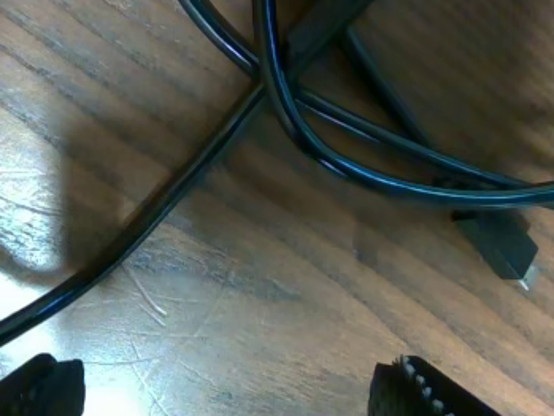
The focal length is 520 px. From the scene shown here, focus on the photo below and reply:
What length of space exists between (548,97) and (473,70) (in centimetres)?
2.0

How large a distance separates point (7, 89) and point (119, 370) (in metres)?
0.068

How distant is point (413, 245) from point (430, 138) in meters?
0.026

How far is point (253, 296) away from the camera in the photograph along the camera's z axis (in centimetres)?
12.2

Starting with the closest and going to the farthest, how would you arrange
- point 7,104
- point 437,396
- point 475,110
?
point 437,396 < point 7,104 < point 475,110

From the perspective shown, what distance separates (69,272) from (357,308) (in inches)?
2.71

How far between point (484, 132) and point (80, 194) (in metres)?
0.093

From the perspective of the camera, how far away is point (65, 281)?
11.0cm

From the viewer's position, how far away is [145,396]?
12.3 cm

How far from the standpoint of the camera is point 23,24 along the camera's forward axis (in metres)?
0.098

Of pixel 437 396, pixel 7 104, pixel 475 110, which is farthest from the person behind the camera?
pixel 475 110

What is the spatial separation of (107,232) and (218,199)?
26 millimetres

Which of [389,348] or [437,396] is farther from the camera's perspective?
[389,348]

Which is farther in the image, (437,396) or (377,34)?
(377,34)

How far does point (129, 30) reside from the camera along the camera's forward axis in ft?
0.336

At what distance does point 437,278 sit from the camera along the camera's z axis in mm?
131

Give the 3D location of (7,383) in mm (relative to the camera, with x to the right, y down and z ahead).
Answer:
(-41, 27, 75)

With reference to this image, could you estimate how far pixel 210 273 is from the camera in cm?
11.9

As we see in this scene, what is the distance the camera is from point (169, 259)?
0.116 meters

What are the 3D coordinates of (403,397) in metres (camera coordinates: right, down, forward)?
(0.022, 0.033, 0.092)

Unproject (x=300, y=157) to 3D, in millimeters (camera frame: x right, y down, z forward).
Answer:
(5, -11, 116)

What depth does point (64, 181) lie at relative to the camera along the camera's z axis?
0.350ft

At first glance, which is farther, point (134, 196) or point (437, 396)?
point (134, 196)
